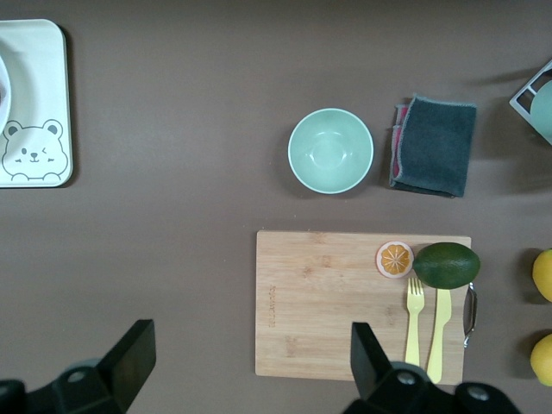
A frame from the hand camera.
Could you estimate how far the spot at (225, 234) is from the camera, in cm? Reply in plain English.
The spot at (225, 234) has a depth from the camera of 54.3cm.
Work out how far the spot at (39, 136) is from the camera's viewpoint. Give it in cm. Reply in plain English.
The camera's distance to the spot at (39, 136) comes out to 54.9cm.
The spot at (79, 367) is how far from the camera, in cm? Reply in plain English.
The z-distance from the camera to the spot at (79, 367) is 10.8cm.
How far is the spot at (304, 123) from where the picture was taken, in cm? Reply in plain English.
From the viewpoint of this photo, the spot at (304, 123) is 48.0cm away.
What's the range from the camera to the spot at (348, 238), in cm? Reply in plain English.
The spot at (348, 238) has a depth from the camera of 51.7cm.
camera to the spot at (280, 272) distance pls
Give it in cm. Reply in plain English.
The spot at (280, 272) sits 52.8cm from the camera.
